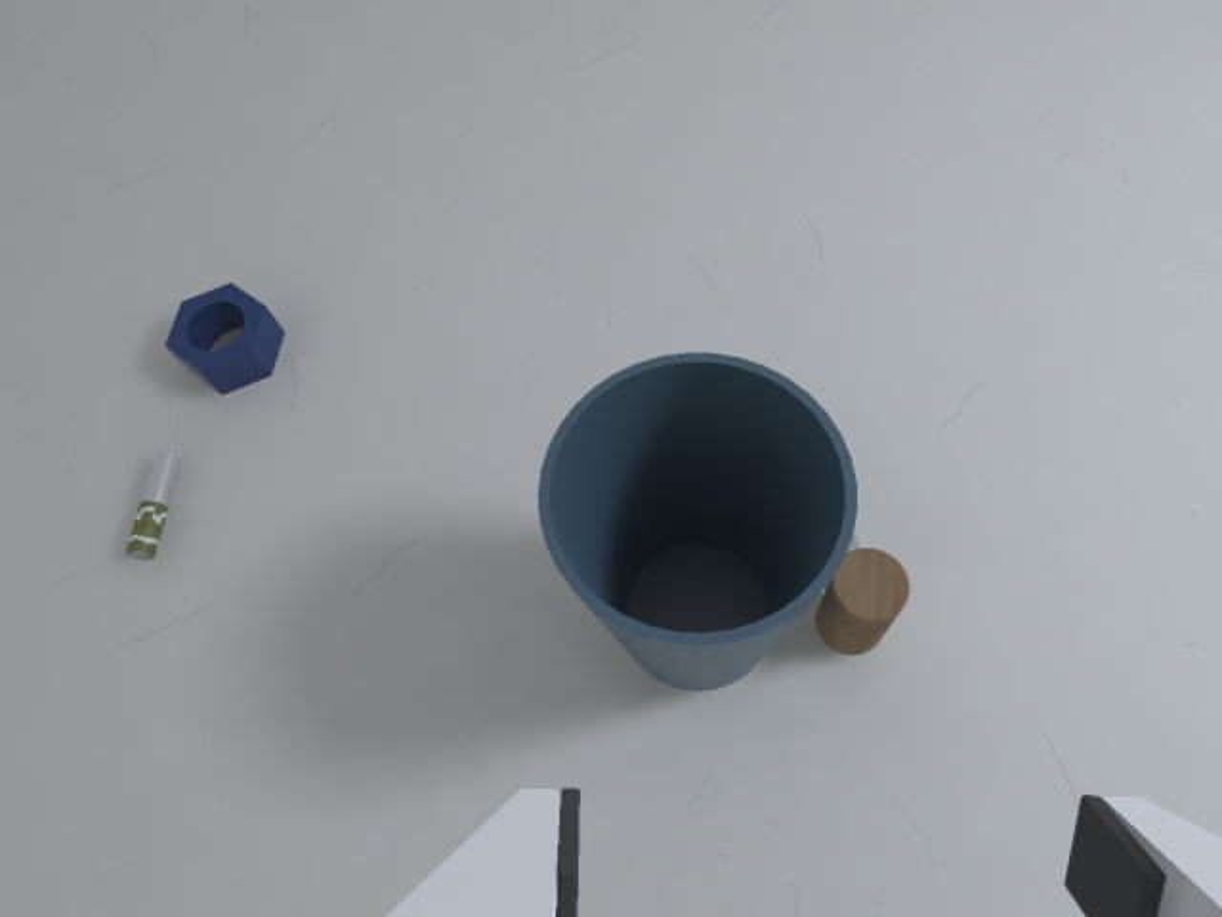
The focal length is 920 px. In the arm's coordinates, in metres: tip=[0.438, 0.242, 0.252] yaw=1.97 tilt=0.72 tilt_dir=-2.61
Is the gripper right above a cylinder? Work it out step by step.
Cylinder: pixel (862, 600)
Spot straight below the gripper: (748, 874)
Offset right in the image ≈ 0.038 m
Offset up in the image ≈ 0.076 m
Image right, in the arm's axes = (cos(yaw), sin(yaw)) = (cos(1.97), sin(1.97)) = (-0.389, 0.921)
Image up, in the arm's axes = (-sin(yaw), cos(yaw)) = (-0.921, -0.389)
Move = offset right × image right + offset up × image up = 0.038 × (-0.389, 0.921) + 0.076 × (-0.921, -0.389) = (-0.085, 0.005) m
New position = tip + move = (0.438, 0.242) + (-0.085, 0.005) = (0.353, 0.247) m
Distance to move = √((-0.085)² + 0.005²) = 0.085 m
Lined up (within 0.02 m)? 0.085 ≥ 0.02, so no
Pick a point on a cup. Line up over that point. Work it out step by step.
Cup: pixel (697, 511)
Spot straight below the gripper: (748, 874)
Offset right in the image ≈ -0.012 m
Offset up in the image ≈ 0.115 m
Image right, in the arm's axes = (cos(yaw), sin(yaw)) = (cos(1.97), sin(1.97)) = (-0.389, 0.921)
Image up, in the arm's axes = (-sin(yaw), cos(yaw)) = (-0.921, -0.389)
Move = offset right × image right + offset up × image up = -0.012 × (-0.389, 0.921) + 0.115 × (-0.921, -0.389) = (-0.101, -0.056) m
New position = tip + move = (0.438, 0.242) + (-0.101, -0.056) = (0.337, 0.186) m
Distance to move = √((-0.101)² + (-0.056)²) = 0.115 m
Lined up to begin with (within 0.02 m)? 0.115 ≥ 0.02, so no
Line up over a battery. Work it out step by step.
Battery: pixel (153, 505)
Spot straight below the gripper: (748, 874)
Offset right in the image ≈ -0.225 m
Offset up in the image ≈ 0.132 m
Image right, in the arm's axes = (cos(yaw), sin(yaw)) = (cos(1.97), sin(1.97)) = (-0.389, 0.921)
Image up, in the arm's axes = (-sin(yaw), cos(yaw)) = (-0.921, -0.389)
Move = offset right × image right + offset up × image up = -0.225 × (-0.389, 0.921) + 0.132 × (-0.921, -0.389) = (-0.034, -0.259) m
New position = tip + move = (0.438, 0.242) + (-0.034, -0.259) = (0.404, -0.017) m
Distance to move = √((-0.034)² + (-0.259)²) = 0.261 m
Lined up to begin with (within 0.02 m)? 0.261 ≥ 0.02, so no
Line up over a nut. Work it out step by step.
Nut: pixel (212, 325)
Spot straight below the gripper: (748, 874)
Offset right in the image ≈ -0.219 m
Offset up in the image ≈ 0.217 m
Image right, in the arm's axes = (cos(yaw), sin(yaw)) = (cos(1.97), sin(1.97)) = (-0.389, 0.921)
Image up, in the arm's axes = (-sin(yaw), cos(yaw)) = (-0.921, -0.389)
Move = offset right × image right + offset up × image up = -0.219 × (-0.389, 0.921) + 0.217 × (-0.921, -0.389) = (-0.115, -0.286) m
New position = tip + move = (0.438, 0.242) + (-0.115, -0.286) = (0.323, -0.044) m
Distance to move = √((-0.115)² + (-0.286)²) = 0.308 m
Lined up to begin with (within 0.02 m)? 0.308 ≥ 0.02, so no
